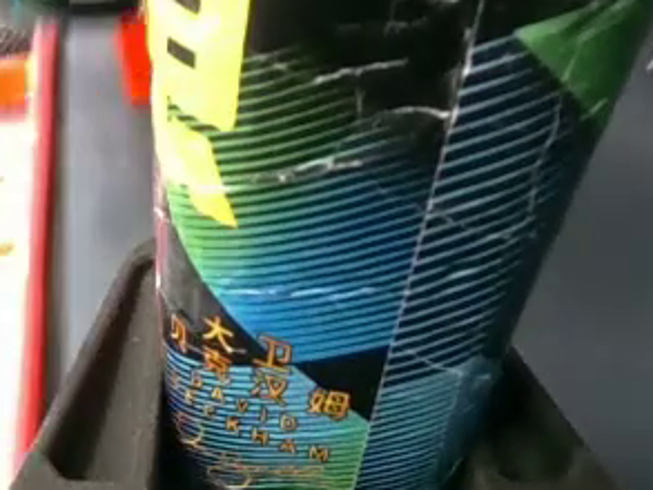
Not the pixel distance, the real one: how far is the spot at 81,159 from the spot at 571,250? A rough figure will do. Roughly 215 millimeters.
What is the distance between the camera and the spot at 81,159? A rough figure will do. Roughly 330 millimeters.
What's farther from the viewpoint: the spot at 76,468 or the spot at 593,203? The spot at 593,203.
